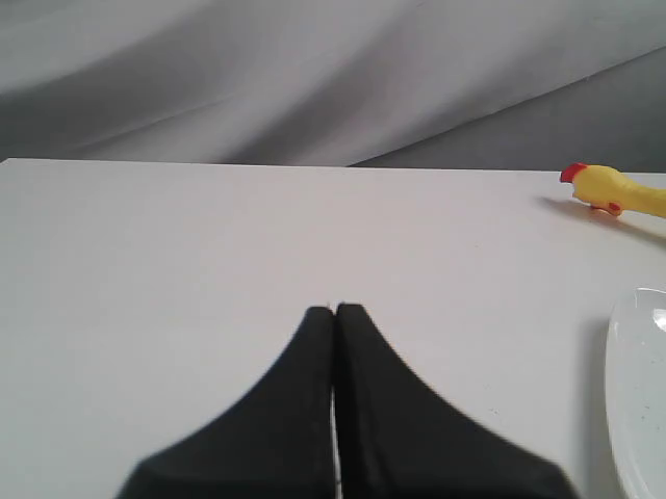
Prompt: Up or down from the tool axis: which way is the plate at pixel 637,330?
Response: down

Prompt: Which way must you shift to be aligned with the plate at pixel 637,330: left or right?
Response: right

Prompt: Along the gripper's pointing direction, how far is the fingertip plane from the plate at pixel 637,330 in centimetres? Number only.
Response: 22.6

